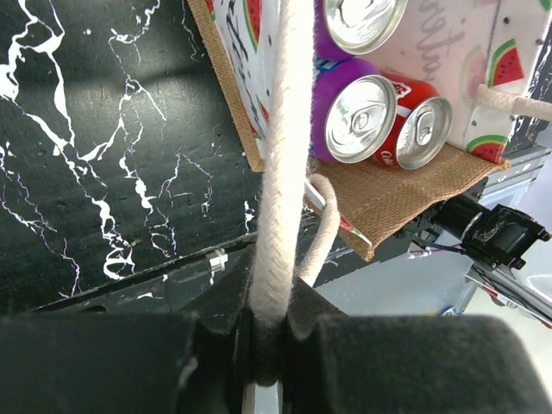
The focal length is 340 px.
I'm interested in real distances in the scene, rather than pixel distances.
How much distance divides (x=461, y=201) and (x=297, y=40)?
520 mm

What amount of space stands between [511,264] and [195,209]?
1.334ft

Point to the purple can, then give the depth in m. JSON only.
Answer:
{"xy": [358, 117], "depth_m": 0.200}

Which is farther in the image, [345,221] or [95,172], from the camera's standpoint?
[95,172]

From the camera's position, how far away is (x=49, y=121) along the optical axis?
0.22 meters

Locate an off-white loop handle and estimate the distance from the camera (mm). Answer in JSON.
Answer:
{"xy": [277, 207], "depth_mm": 75}

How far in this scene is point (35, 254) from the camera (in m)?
0.27

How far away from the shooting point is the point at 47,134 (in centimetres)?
22.7

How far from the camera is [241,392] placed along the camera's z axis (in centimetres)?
6.4

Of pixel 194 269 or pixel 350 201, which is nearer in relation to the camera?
pixel 350 201

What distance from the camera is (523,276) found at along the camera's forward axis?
0.43 metres

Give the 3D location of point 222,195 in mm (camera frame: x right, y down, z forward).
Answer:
(-46, -13, 327)

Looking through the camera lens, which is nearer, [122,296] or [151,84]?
[151,84]

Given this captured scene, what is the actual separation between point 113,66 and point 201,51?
0.206 ft

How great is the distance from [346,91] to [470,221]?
0.40 m

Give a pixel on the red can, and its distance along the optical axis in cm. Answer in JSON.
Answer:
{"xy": [423, 128], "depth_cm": 23.6}

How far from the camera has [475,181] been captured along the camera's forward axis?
0.23 metres

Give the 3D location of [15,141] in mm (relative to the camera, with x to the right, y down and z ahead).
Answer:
(-168, -45, 221)

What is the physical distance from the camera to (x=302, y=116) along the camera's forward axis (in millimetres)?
76

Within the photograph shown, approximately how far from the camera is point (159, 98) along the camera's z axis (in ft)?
0.82
